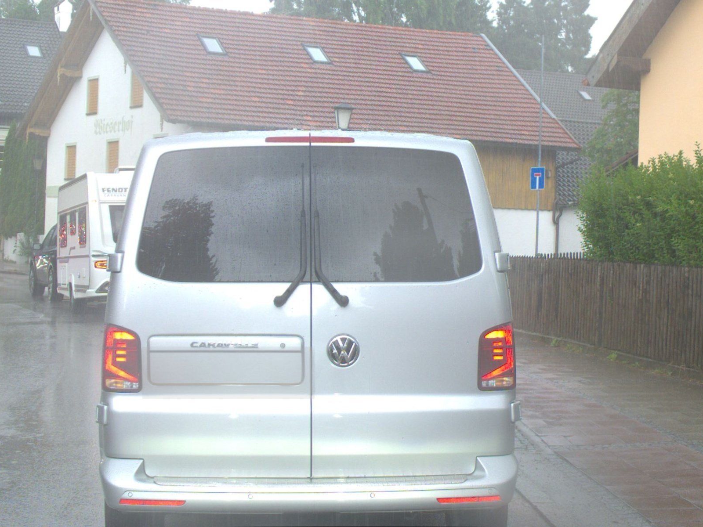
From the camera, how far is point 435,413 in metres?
6.26

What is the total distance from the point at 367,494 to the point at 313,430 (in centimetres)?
35

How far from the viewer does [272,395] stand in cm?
620

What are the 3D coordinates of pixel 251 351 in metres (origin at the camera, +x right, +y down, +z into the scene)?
(-0.42, 0.36, 6.22)

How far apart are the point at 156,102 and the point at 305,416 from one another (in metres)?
44.1

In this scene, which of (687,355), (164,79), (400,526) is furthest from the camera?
(164,79)

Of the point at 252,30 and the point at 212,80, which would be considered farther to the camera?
the point at 252,30

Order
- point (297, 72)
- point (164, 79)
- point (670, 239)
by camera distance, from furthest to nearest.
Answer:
point (297, 72)
point (164, 79)
point (670, 239)

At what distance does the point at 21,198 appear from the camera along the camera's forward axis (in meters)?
62.2

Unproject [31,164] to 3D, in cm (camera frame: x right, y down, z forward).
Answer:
(-1318, -405, 6196)

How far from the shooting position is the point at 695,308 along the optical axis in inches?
593

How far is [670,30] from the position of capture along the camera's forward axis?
74.5 feet

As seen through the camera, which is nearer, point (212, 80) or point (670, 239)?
point (670, 239)

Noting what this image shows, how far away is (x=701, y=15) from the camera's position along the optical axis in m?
22.2

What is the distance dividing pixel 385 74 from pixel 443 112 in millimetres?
2678

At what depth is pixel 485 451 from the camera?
6.29 m

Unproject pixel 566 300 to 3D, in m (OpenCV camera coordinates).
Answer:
(2.73, 0.47, 19.15)

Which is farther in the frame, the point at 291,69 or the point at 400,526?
the point at 291,69

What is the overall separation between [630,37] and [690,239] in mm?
7607

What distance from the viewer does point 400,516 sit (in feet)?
20.3

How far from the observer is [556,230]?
52.0m

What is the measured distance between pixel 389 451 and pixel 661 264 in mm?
10729

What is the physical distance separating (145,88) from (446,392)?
148ft
